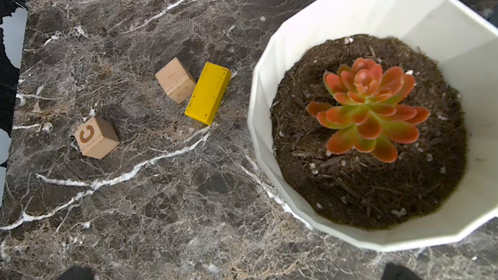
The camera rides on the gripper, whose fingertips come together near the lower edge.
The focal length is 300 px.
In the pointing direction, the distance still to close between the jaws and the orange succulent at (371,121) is 88 millimeters.
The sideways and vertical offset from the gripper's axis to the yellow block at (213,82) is 25 millimeters left and 28 millimeters down.
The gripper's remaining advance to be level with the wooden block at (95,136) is 209 millimeters.
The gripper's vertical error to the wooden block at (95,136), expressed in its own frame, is 77 millimeters down.
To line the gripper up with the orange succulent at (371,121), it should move 78 millimeters right and 5 millimeters up.
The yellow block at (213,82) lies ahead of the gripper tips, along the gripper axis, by 230 millimeters.
